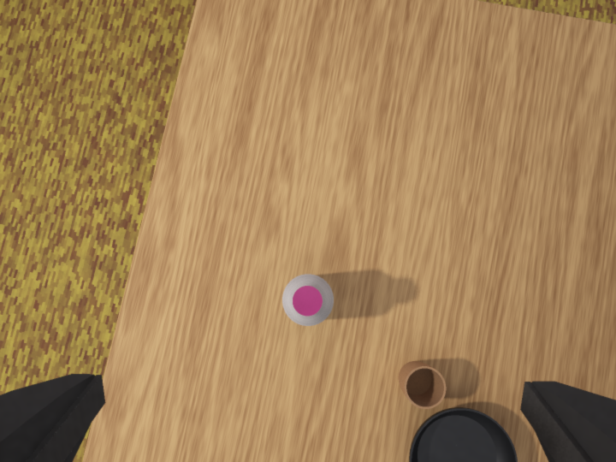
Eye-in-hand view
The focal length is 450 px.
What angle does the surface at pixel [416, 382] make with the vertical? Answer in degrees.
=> About 90 deg.
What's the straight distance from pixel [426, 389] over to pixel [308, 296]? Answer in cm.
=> About 21 cm.
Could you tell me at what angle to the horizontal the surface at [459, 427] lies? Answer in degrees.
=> About 0 deg.
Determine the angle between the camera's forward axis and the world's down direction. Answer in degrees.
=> About 7 deg.
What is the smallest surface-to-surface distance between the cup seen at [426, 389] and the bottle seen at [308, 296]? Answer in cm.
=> About 11 cm.
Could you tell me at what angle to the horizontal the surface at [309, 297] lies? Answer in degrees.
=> About 0 deg.
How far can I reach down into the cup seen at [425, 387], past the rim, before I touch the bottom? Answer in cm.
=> About 5 cm.
